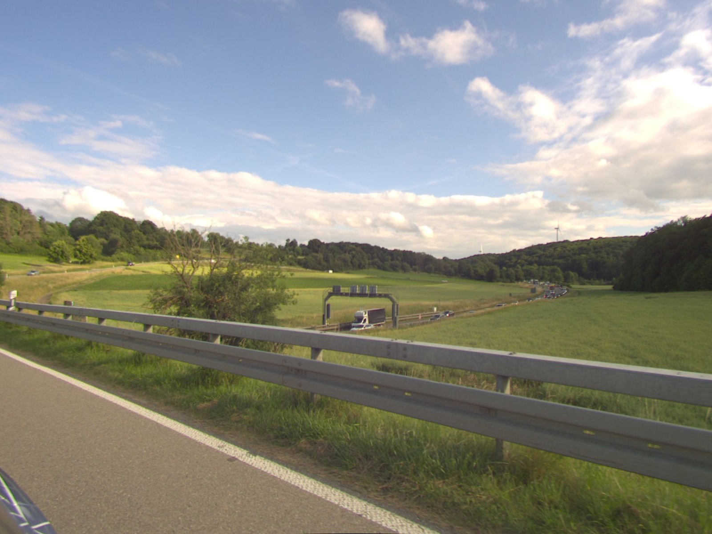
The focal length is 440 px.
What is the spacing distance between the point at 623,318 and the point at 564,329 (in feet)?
52.6

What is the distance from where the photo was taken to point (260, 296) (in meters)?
22.5

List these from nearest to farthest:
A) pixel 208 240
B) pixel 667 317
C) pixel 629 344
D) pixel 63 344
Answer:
pixel 63 344, pixel 208 240, pixel 629 344, pixel 667 317

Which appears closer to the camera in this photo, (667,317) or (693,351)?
(693,351)

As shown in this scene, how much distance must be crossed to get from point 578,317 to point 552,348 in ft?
119

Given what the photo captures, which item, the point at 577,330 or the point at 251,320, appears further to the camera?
the point at 577,330

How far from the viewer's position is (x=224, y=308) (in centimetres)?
2149

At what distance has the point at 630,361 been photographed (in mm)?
36037

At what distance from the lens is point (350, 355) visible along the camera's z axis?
4212 cm

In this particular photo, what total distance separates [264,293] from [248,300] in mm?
1439

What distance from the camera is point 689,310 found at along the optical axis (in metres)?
74.5

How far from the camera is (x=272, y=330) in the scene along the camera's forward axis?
20.9 m

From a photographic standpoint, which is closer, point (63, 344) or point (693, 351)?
point (63, 344)

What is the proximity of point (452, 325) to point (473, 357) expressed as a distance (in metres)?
25.5

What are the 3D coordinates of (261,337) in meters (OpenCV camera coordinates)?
(-4.45, 3.23, 20.91)

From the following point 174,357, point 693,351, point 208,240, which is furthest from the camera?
point 693,351

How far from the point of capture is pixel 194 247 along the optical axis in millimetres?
22537

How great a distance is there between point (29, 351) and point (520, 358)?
35.4 m

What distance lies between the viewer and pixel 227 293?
22.2 metres

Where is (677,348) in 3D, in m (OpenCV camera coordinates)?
(28.51, 7.02, 39.43)

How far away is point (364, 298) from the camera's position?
68.8 metres

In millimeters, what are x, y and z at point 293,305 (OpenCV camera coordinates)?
(-3234, 1885, 22646)

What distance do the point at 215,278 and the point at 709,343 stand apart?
148 ft
